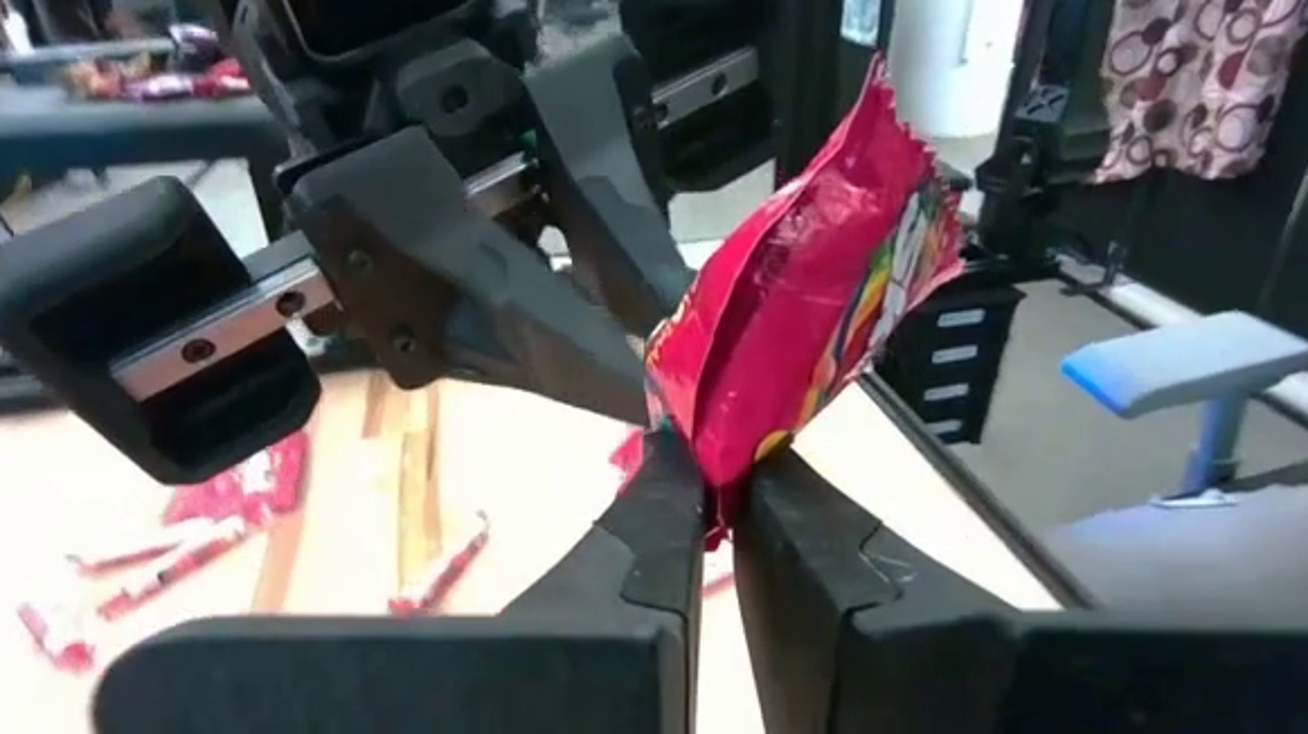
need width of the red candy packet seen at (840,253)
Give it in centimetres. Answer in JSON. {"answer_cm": 2.5}
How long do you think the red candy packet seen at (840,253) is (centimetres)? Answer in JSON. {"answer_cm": 4.7}
